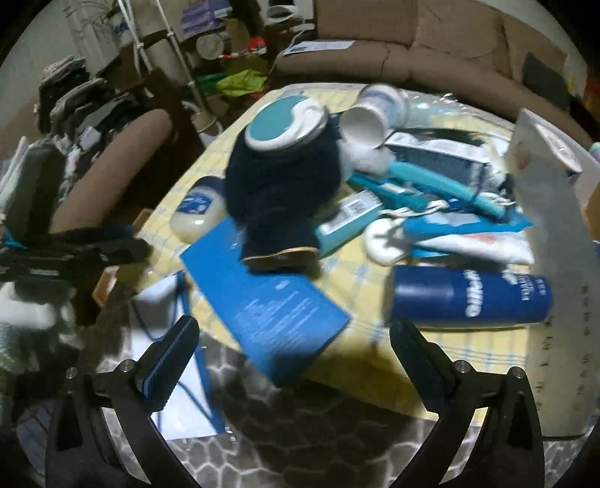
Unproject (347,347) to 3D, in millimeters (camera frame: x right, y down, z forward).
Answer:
(43, 79, 173)

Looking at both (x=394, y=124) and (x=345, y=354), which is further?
(x=394, y=124)

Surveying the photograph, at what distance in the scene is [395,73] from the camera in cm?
67.1

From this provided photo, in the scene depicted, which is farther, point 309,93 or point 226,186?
point 309,93

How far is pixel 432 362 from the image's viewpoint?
6.9 cm

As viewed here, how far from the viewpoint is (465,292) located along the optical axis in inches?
5.24

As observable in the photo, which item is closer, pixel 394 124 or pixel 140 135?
pixel 394 124

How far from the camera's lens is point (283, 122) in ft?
0.605

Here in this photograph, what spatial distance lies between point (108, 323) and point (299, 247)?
28.2 cm

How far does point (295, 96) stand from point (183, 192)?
0.227m

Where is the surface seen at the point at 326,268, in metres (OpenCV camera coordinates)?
(0.029, 0.017, 0.210)

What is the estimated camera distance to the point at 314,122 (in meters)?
0.174

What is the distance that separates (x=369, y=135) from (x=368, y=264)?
0.144 meters

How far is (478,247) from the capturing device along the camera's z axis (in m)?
0.143

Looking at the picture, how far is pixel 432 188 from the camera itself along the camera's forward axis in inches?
7.28

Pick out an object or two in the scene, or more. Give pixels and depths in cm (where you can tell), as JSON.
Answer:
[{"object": "white cup", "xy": [365, 125], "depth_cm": 22.3}, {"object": "blue Gillette can", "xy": [472, 296], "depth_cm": 13.1}, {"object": "blue box", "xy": [270, 304], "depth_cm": 17.7}, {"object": "grey upright board", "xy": [551, 244]}]

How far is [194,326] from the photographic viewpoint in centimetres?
10.1

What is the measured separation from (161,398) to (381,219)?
0.220 m
